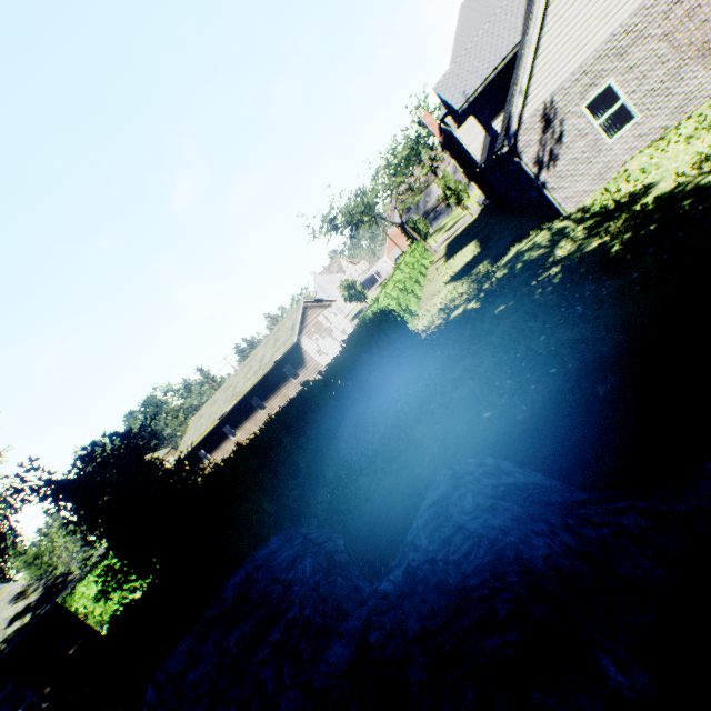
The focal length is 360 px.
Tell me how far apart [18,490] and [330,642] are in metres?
5.55

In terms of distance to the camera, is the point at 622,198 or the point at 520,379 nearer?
the point at 520,379

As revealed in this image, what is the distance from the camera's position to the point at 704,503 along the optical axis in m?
1.65

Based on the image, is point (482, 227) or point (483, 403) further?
point (482, 227)

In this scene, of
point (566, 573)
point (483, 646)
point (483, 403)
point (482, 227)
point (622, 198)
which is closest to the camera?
point (483, 646)

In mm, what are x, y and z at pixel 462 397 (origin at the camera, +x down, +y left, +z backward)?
(1020, -2625, -8703)

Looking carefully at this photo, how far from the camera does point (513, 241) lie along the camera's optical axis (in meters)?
16.3

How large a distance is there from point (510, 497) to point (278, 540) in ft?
10.7

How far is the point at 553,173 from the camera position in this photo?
41.0ft

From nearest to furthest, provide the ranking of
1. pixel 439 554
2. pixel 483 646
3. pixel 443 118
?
pixel 483 646 → pixel 439 554 → pixel 443 118

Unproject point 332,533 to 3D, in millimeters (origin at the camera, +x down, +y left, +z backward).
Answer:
(1846, 236, -3680)

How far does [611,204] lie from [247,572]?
12.9 m

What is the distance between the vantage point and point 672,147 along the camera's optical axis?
391 inches

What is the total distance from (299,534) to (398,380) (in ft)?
32.0

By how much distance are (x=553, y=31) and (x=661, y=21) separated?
9.53 ft

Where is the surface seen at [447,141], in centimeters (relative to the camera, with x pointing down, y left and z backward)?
(-1512, -648, -2514)

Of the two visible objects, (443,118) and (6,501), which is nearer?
(443,118)

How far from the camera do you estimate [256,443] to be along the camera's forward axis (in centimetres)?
1362

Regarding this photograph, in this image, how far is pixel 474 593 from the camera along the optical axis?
1.52 m

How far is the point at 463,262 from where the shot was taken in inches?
882

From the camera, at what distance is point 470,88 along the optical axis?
1299 centimetres

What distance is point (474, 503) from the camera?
1889mm

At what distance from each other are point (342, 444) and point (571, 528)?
1152 centimetres
